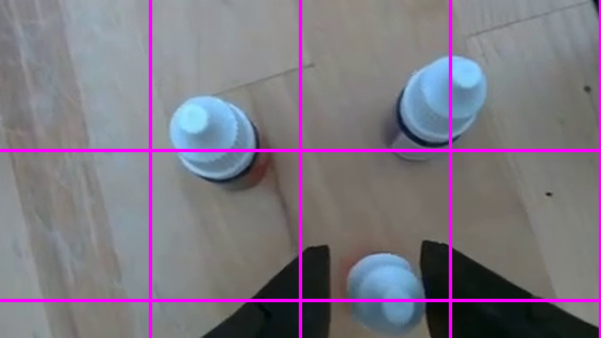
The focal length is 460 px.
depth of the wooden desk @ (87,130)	13.8 centimeters
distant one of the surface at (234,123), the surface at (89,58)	The surface at (89,58)
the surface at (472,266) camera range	8.7 centimeters
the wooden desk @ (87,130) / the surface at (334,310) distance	8.9 centimeters
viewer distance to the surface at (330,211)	13.2 centimeters
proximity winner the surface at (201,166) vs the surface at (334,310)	The surface at (201,166)
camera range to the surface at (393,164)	13.3 centimeters
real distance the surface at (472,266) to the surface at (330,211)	5.2 centimeters
